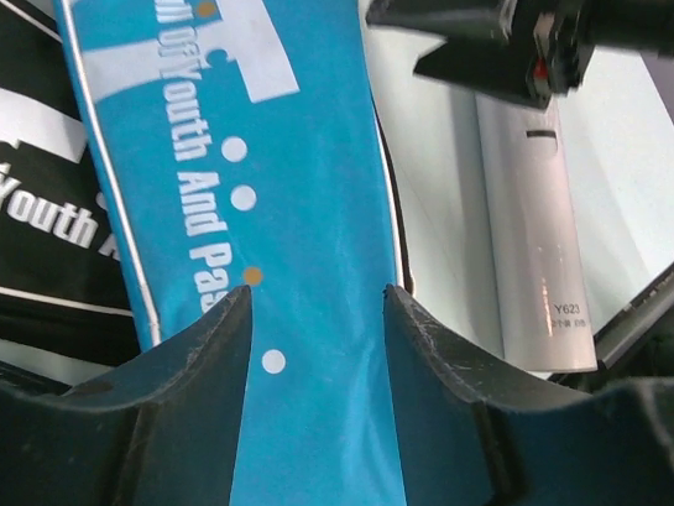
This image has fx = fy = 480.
### Could you figure out which of pixel x=288, y=29 and pixel x=136, y=439 is farther away?
pixel x=288, y=29

### What's the depth to pixel x=283, y=4?
approximately 254 mm

### How far does pixel x=531, y=157 lie from the point of view of this shot?
approximately 382 mm

### Looking at this photo, what's the depth of pixel x=337, y=439?
approximately 217 mm

